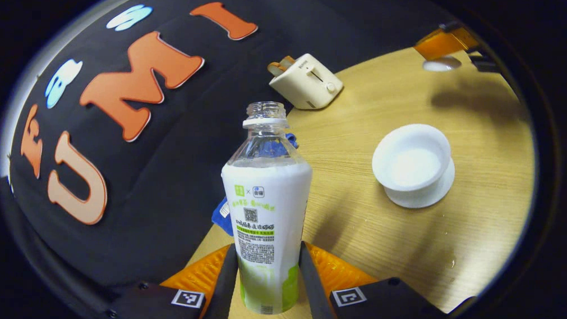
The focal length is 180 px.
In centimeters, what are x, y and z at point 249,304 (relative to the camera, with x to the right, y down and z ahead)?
(-2.7, 15.5, 11.3)

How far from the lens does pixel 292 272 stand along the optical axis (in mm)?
115

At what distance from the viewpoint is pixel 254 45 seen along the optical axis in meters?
0.482

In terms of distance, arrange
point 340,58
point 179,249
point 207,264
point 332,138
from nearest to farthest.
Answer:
1. point 207,264
2. point 332,138
3. point 179,249
4. point 340,58

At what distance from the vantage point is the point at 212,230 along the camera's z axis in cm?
51.3

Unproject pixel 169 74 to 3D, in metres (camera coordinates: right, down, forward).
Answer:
(-0.326, -0.296, 0.399)

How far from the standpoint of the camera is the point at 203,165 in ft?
1.699

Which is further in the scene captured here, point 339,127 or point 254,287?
point 339,127

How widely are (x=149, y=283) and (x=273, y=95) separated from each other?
617 millimetres

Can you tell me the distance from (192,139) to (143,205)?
282mm

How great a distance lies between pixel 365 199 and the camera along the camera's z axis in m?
0.207

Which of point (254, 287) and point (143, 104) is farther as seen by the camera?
point (143, 104)

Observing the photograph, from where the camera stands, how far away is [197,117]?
0.482 m

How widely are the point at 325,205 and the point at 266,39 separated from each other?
23.92 inches

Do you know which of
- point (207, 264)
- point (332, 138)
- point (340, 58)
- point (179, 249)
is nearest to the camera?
point (207, 264)

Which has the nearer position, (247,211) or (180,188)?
(247,211)

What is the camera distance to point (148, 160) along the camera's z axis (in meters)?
0.423

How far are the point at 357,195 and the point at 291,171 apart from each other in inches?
6.26

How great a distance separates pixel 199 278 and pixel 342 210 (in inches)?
7.66

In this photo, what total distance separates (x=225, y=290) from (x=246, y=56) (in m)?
0.629

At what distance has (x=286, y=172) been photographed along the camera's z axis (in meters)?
0.099

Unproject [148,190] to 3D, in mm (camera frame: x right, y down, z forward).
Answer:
(-404, 98, 420)

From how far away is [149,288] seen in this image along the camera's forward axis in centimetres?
4.7
